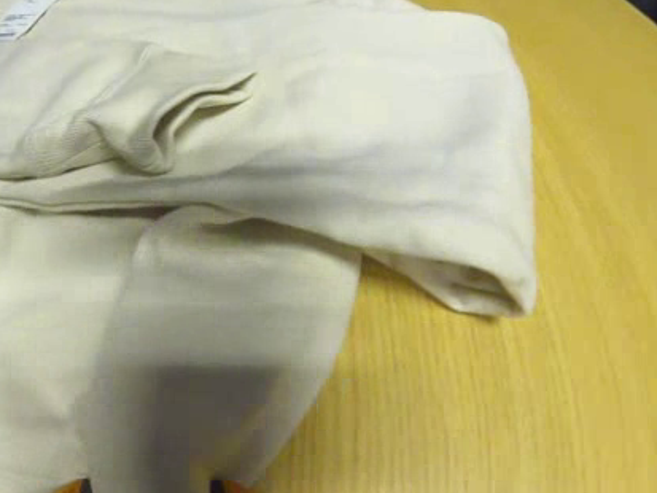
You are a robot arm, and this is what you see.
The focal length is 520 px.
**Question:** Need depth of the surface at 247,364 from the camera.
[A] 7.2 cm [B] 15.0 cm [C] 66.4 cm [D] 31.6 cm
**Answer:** [B]

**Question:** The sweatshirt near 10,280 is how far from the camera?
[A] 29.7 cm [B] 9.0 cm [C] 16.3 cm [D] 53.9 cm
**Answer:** [C]

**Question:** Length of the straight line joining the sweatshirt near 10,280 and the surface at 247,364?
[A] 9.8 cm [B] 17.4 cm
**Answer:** [A]

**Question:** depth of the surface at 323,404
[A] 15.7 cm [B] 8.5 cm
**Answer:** [A]

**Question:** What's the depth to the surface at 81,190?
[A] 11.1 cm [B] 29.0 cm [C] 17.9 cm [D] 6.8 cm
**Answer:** [C]

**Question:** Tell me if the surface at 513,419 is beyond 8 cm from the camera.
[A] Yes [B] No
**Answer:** [A]

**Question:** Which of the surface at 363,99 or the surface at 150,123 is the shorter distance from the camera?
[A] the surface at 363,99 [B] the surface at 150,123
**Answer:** [B]

